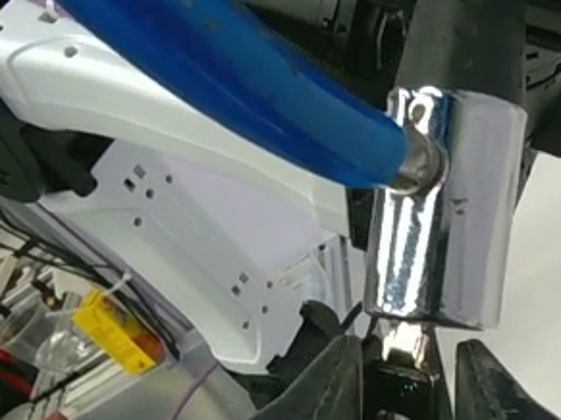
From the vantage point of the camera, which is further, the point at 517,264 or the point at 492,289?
the point at 517,264

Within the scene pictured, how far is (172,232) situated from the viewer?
492 mm

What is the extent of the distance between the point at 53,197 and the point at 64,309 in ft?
2.459

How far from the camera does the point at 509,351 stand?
0.599 meters

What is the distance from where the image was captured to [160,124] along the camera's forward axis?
1.165 ft

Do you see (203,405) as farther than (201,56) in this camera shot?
Yes

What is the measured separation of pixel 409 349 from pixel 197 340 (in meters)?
0.840

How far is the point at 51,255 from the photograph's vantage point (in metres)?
0.915

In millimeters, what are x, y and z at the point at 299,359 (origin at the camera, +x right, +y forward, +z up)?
(15, 556, -110)

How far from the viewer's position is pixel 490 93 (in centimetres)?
12.0

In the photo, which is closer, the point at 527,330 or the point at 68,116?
the point at 68,116

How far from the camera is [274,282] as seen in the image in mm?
548

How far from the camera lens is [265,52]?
82mm

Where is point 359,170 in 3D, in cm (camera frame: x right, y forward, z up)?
(1.1, 9.9, 0.5)

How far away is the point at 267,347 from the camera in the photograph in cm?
54.2

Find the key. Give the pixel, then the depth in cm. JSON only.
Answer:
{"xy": [401, 401], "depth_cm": 12.2}

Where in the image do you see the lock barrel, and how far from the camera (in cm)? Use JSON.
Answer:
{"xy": [444, 212], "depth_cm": 11.6}

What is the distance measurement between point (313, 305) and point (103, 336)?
17.42 inches

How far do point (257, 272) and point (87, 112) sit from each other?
0.650 ft
